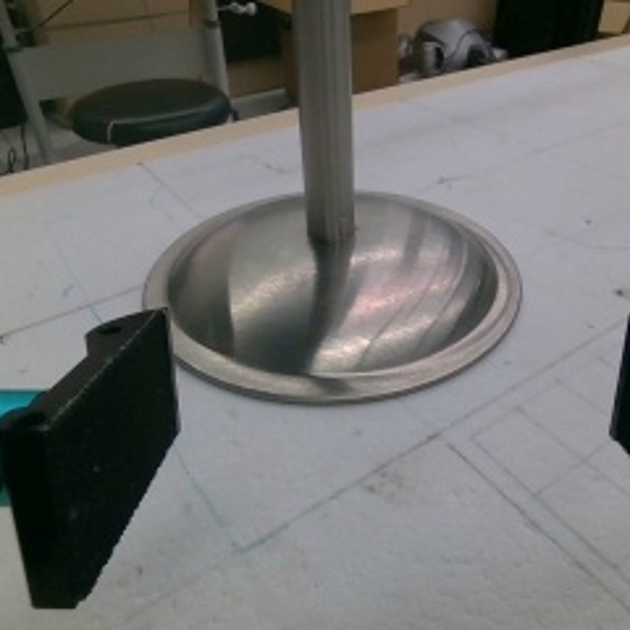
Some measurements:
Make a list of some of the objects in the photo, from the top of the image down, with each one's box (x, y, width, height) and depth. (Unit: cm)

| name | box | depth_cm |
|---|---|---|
| cardboard box | [265, 0, 145, 100] | 213.2 |
| metal paper towel holder | [144, 0, 378, 404] | 21.4 |
| cardboard box | [39, 18, 142, 27] | 180.0 |
| cardboard box | [228, 58, 56, 39] | 259.6 |
| black round stool | [71, 79, 160, 68] | 110.5 |

